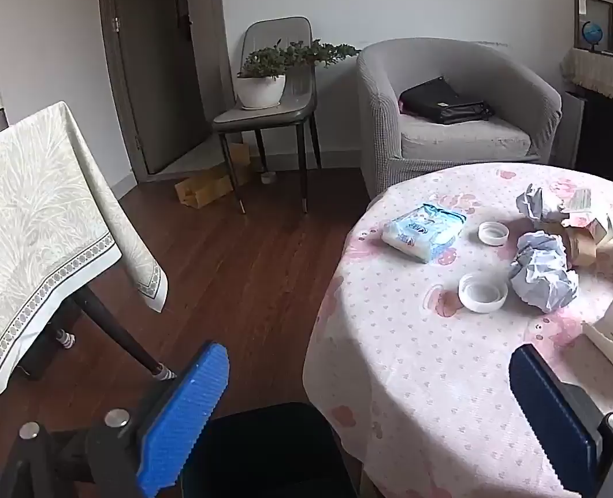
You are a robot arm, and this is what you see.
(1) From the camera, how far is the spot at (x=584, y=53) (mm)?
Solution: The depth is 1044 mm.
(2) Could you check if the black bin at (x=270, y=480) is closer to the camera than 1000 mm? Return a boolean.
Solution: true
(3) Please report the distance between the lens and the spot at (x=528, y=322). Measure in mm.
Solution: About 226 mm from the camera.
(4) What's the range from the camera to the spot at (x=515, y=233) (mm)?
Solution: Estimated at 319 mm.
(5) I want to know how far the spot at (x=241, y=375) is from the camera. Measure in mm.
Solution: 857 mm.
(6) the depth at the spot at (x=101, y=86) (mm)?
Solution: It's about 1773 mm away.
